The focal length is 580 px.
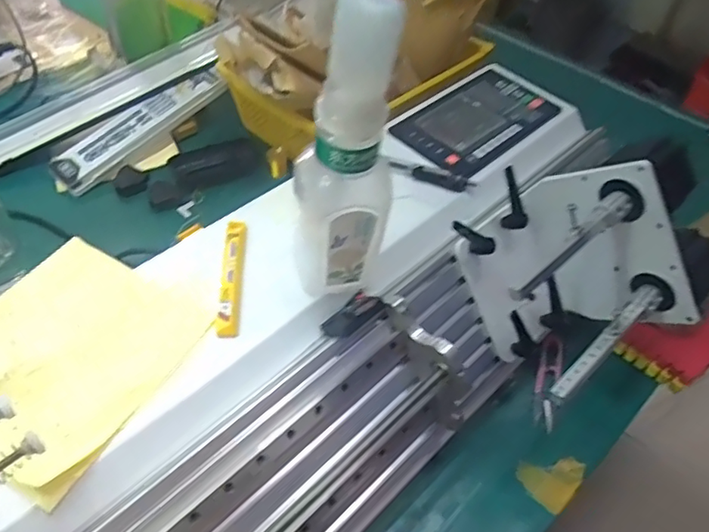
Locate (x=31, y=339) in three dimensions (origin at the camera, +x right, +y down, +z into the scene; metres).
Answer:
(-0.214, 0.049, 0.384)

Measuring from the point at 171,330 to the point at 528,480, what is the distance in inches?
12.45

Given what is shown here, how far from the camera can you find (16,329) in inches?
15.18

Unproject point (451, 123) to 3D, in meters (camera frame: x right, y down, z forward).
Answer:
(0.094, -0.137, 0.558)

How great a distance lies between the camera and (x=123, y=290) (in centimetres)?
41.1

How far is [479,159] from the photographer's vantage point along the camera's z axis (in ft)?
1.773

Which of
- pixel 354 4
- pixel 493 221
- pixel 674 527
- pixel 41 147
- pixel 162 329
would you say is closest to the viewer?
pixel 354 4

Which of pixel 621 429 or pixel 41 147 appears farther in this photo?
pixel 41 147

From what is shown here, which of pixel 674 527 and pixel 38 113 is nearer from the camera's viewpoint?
pixel 38 113

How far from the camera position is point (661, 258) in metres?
0.450

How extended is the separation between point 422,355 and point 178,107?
0.483 m

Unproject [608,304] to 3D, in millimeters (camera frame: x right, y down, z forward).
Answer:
(224, 34, 512)

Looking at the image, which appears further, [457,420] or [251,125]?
[251,125]

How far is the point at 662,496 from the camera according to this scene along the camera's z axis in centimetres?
140.8

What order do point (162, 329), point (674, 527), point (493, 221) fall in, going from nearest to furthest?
point (162, 329) < point (493, 221) < point (674, 527)

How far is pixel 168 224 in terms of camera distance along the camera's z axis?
667mm

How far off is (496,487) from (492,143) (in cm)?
30.6

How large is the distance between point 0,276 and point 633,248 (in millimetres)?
571

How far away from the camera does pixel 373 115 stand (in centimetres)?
32.8

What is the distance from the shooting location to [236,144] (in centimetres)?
68.4

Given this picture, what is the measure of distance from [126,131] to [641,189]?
0.575 m

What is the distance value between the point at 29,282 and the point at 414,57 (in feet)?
1.901

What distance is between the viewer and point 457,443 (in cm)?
49.0
